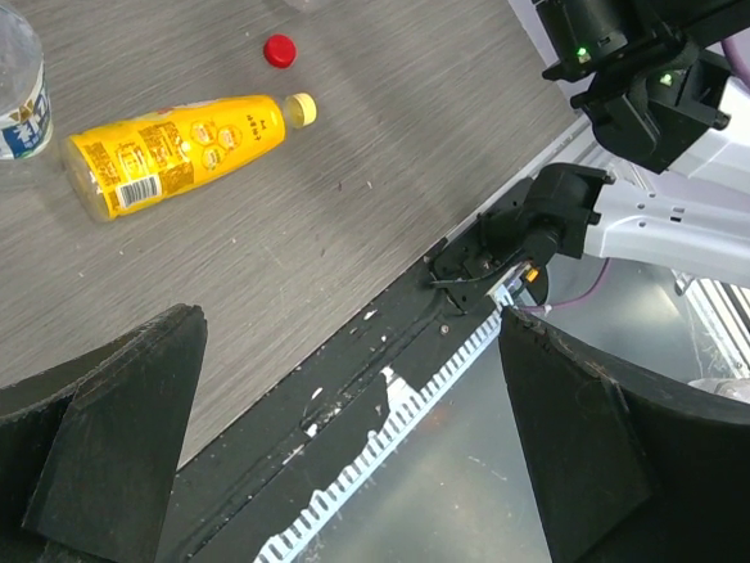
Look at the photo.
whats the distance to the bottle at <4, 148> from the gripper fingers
Approximately 28.6cm.

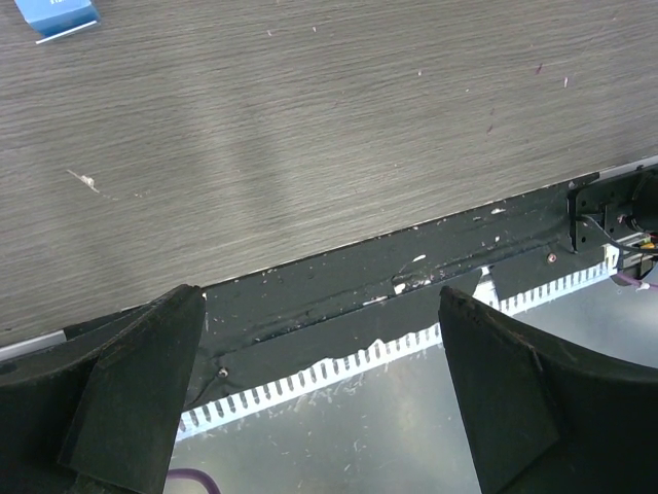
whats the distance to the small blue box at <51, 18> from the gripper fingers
Approximately 23.2cm.

